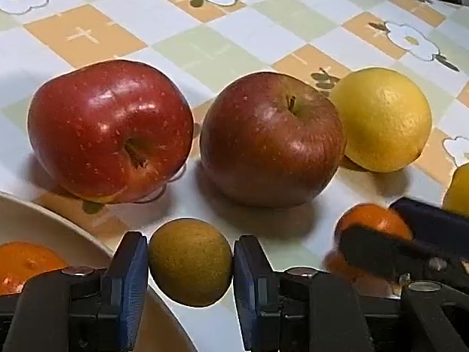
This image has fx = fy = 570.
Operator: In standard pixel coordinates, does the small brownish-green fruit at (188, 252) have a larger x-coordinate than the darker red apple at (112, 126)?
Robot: yes
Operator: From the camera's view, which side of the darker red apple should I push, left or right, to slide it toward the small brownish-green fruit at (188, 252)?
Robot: left
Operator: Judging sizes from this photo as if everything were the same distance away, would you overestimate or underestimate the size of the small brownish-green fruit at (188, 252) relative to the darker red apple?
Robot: overestimate
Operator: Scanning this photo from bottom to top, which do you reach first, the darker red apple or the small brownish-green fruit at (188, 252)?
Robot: the small brownish-green fruit
